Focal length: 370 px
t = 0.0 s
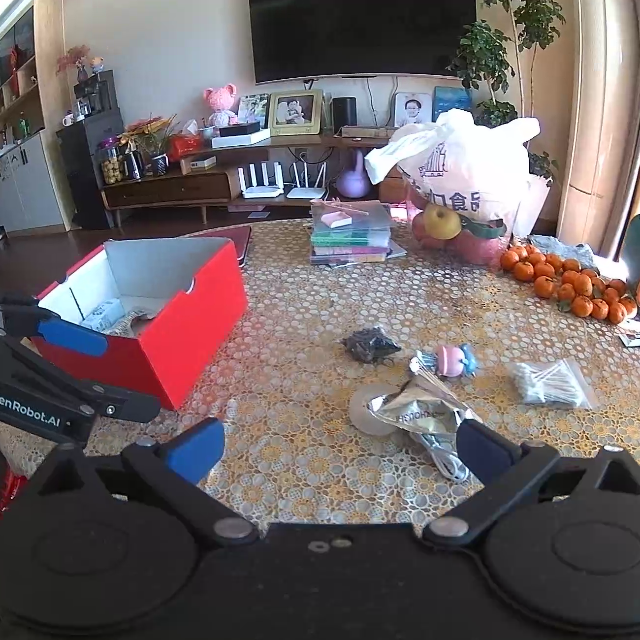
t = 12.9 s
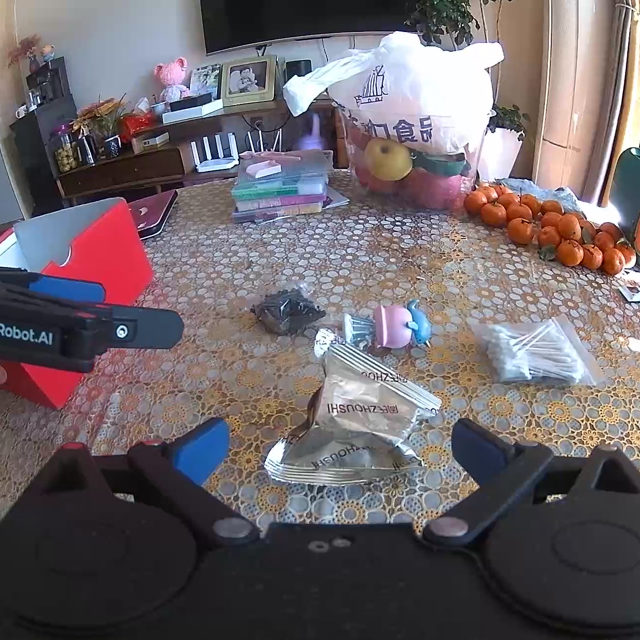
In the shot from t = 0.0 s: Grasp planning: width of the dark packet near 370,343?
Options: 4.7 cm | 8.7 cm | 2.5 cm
4.7 cm
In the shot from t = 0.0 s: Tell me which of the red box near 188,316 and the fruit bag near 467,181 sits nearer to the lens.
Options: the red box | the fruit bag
the red box
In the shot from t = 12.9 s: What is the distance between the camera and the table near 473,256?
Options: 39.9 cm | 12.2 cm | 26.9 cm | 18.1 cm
39.9 cm
